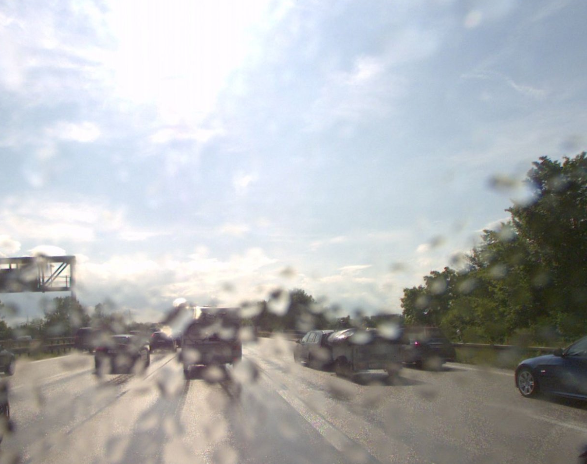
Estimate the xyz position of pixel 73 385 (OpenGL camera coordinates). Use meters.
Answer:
(-5.98, -4.05, -11.53)

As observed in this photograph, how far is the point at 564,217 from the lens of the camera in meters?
24.1

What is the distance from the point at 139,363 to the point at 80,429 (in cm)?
1117

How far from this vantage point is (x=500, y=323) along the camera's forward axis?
2562 centimetres

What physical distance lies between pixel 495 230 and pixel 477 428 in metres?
24.2

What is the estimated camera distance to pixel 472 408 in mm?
8956

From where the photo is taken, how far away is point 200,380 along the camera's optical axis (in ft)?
43.1

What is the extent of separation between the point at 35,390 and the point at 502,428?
1027 centimetres

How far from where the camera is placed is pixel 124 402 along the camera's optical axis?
910 cm

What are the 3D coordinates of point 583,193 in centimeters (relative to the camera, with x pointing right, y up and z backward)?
(1140, 120, -2336)

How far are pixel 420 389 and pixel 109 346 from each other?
34.6ft

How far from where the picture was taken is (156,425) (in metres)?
6.80

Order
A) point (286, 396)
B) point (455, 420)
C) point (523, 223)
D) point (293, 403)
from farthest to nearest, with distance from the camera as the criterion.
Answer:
1. point (523, 223)
2. point (286, 396)
3. point (293, 403)
4. point (455, 420)

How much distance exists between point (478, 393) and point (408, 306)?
36005 mm

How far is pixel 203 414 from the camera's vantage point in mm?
7808

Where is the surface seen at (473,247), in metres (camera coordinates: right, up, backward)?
(10.28, -1.22, -32.00)

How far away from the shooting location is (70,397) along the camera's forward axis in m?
9.67

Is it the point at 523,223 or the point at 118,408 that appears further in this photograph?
the point at 523,223

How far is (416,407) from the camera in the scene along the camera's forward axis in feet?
29.3

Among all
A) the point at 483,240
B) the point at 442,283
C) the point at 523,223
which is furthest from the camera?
the point at 442,283

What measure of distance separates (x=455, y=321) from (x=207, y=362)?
20436 mm

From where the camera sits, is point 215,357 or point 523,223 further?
point 523,223

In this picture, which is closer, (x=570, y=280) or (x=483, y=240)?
(x=570, y=280)
